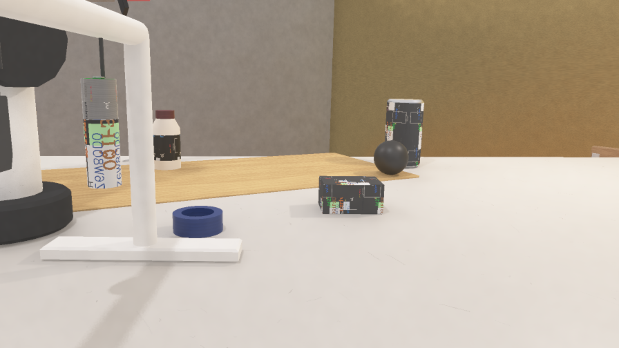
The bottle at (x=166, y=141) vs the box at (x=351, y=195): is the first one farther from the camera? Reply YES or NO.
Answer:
YES.
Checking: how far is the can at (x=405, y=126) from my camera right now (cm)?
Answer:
82.5 centimetres.
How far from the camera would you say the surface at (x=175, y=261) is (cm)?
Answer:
38.7 centimetres.
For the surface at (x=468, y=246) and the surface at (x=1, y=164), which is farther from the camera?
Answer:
The surface at (x=468, y=246).
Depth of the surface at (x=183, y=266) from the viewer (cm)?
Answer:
38.0 centimetres.
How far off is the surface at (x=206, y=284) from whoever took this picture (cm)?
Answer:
34.7 centimetres.
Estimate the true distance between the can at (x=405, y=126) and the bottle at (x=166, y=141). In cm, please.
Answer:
40.6 centimetres.
